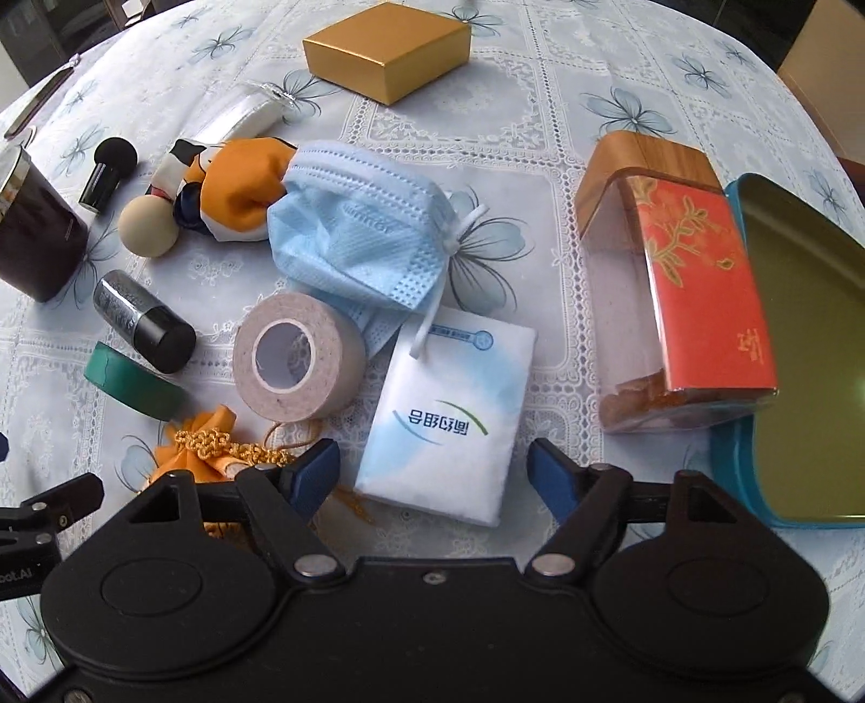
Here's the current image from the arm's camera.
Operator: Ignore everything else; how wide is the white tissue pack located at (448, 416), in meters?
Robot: 0.051
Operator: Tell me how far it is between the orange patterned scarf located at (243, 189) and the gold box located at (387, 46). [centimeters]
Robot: 14.5
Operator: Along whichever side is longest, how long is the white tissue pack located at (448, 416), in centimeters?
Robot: 7.5
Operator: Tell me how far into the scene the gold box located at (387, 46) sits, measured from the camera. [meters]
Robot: 0.207
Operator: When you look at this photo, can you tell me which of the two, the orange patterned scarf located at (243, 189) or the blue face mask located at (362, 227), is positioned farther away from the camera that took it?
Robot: orange patterned scarf
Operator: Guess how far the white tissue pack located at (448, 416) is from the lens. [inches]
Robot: 5.6
